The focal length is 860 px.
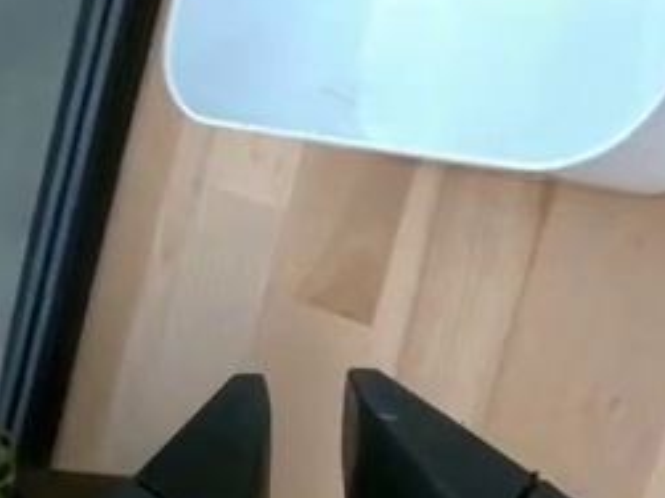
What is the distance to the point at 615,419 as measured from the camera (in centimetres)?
24.2

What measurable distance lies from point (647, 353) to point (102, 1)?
10.55 inches

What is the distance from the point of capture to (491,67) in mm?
272

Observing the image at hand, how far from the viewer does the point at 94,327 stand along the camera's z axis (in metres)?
0.376

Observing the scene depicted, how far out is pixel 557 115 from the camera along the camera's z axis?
25.9cm

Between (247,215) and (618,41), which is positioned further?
(247,215)

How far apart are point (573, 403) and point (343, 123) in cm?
11.4

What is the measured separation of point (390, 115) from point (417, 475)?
0.725 feet

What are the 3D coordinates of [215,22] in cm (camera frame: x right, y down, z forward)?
(-3.5, -6.7, 25.2)

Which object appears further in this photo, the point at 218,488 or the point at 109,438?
the point at 109,438

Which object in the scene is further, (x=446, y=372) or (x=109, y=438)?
(x=109, y=438)

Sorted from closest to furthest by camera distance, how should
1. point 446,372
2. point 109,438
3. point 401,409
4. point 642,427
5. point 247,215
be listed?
point 401,409, point 642,427, point 446,372, point 247,215, point 109,438

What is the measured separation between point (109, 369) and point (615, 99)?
0.755 feet

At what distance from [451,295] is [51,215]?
196 millimetres

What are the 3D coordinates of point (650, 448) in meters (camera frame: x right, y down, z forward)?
(0.082, 0.053, 0.236)

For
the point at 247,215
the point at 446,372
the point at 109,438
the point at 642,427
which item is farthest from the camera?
the point at 109,438

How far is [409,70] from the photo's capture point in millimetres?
289

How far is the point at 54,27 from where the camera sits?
6.196 feet

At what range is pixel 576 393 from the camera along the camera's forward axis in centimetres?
24.9

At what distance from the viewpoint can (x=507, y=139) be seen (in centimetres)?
26.6

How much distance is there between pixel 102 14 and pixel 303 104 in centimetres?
14.5

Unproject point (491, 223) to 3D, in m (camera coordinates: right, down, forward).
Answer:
(0.047, -0.007, 0.270)

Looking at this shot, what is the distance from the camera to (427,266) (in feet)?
0.919
